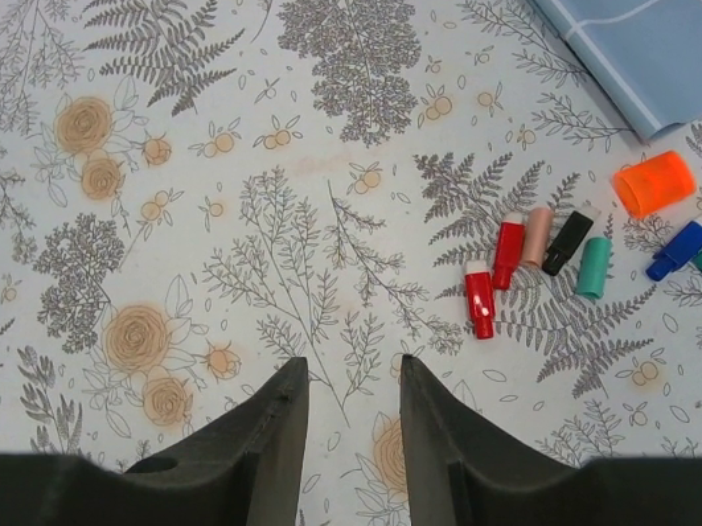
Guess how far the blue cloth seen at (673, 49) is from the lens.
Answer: Approximately 28 cm.
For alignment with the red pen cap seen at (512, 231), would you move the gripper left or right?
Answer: Right, I think.
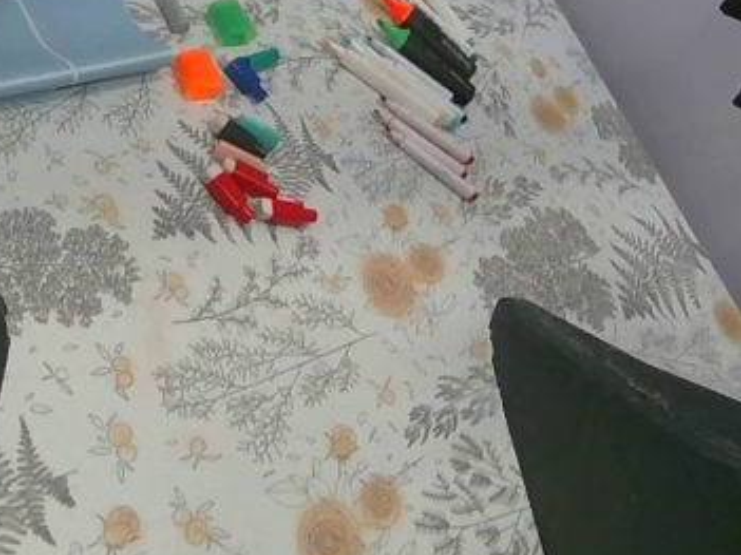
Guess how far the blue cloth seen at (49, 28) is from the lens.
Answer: Approximately 51 cm.
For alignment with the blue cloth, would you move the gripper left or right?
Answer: Left, I think.
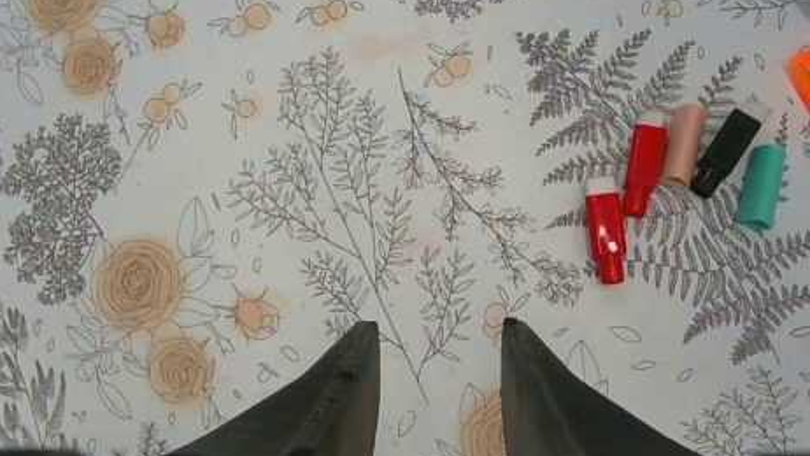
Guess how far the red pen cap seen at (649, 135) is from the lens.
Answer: Approximately 26 cm.
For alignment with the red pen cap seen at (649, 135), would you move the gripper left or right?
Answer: Right, I think.
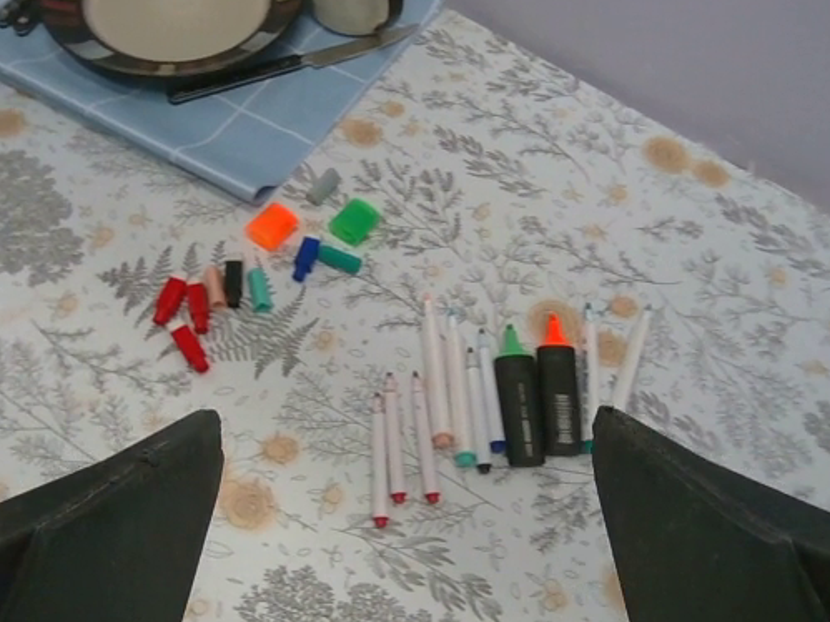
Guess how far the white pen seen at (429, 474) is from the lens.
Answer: Approximately 41 cm.
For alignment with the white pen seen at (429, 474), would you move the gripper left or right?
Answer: Right, I think.
